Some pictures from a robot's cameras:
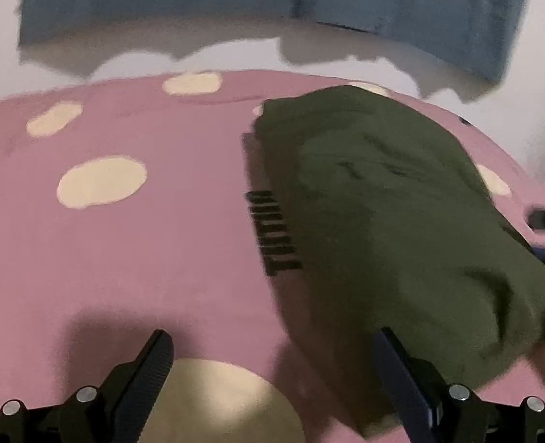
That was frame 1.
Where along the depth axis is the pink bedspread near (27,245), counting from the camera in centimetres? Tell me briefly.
I'd say 20.4 centimeters.

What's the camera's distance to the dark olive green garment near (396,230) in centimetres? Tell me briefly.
The camera is 15.4 centimeters from the dark olive green garment near (396,230).

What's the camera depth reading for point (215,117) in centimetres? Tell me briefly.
Point (215,117) sits about 41.4 centimeters away.

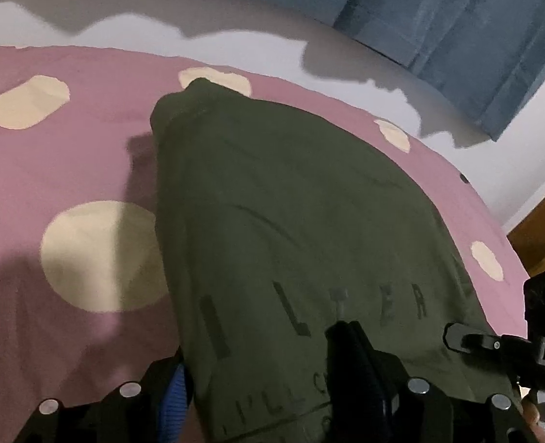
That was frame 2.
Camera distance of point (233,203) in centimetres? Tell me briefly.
The camera is 12.9 centimeters from point (233,203).

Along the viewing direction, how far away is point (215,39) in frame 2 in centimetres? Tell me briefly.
Depth: 56.0 centimeters.

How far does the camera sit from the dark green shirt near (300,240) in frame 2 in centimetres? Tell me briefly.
About 12.8 centimeters from the camera.

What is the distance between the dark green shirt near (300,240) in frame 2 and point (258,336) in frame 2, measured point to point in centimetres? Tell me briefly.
Around 4.9 centimeters.

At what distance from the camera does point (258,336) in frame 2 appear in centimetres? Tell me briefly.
That's 9.1 centimeters.

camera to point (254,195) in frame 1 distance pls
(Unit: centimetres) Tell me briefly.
That's 28.5 centimeters.

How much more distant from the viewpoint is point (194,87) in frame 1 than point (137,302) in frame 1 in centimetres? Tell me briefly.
Something like 30.2 centimeters.

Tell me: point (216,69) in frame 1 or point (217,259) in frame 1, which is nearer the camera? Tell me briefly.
point (217,259) in frame 1

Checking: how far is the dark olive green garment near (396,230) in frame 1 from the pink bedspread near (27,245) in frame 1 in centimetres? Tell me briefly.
They're about 29.3 centimeters apart.

